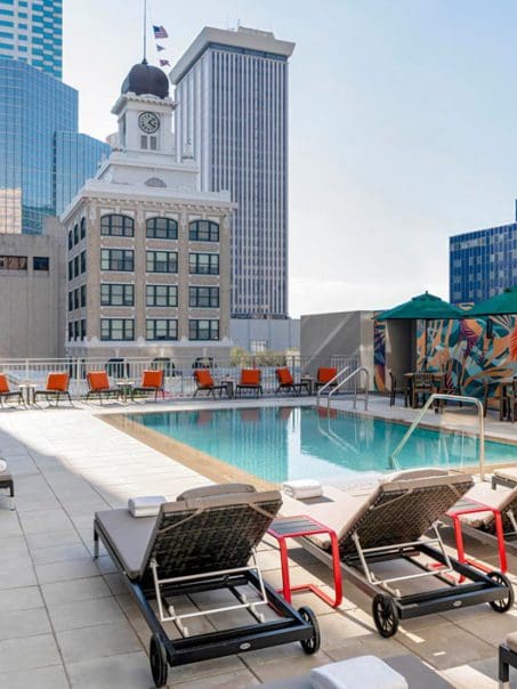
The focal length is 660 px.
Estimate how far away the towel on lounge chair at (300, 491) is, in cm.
551.2
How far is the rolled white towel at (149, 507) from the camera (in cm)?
510.9
